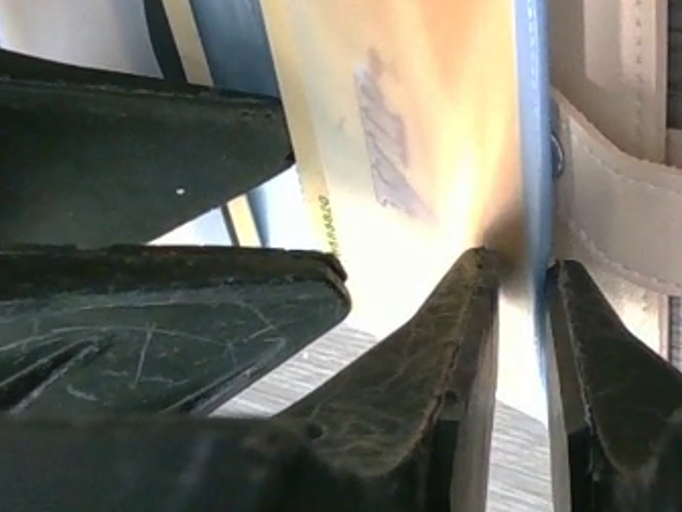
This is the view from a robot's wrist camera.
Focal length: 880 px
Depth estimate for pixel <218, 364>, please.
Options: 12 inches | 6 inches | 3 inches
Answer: 6 inches
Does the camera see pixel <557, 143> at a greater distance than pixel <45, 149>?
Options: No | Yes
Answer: No
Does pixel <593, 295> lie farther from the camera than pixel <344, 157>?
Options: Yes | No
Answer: No
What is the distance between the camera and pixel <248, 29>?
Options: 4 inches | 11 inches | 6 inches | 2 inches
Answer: 6 inches
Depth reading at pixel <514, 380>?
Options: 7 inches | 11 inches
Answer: 7 inches
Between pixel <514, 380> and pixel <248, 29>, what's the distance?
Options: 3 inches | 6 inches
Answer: 3 inches
